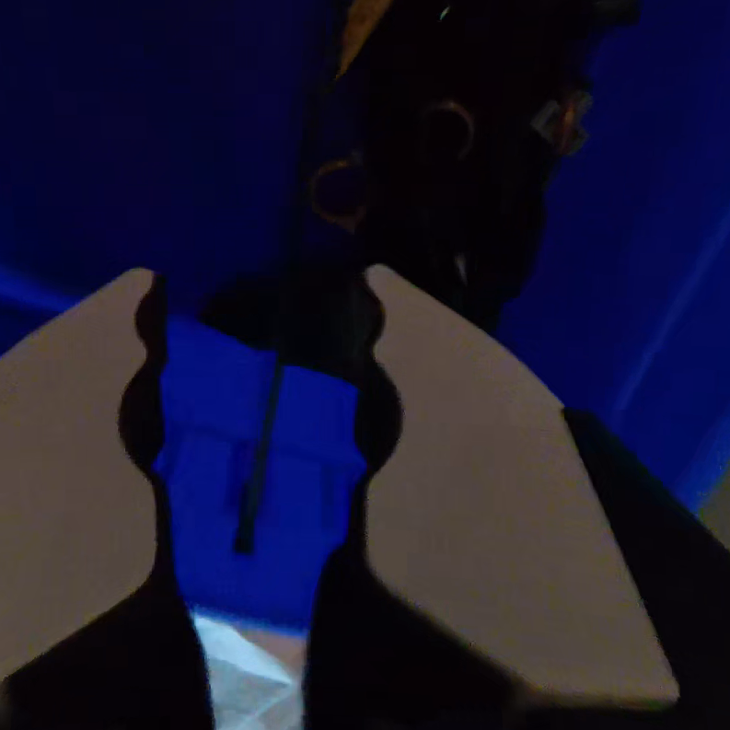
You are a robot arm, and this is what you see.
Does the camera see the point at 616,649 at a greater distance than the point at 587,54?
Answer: No.
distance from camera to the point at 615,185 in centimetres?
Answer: About 19 cm.
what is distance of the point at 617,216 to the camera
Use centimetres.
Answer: About 18 cm.
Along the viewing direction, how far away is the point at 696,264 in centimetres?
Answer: About 15 cm.
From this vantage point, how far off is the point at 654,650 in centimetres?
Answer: About 7 cm.
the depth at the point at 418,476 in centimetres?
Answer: About 9 cm.
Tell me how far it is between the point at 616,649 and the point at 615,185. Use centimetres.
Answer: About 14 cm.
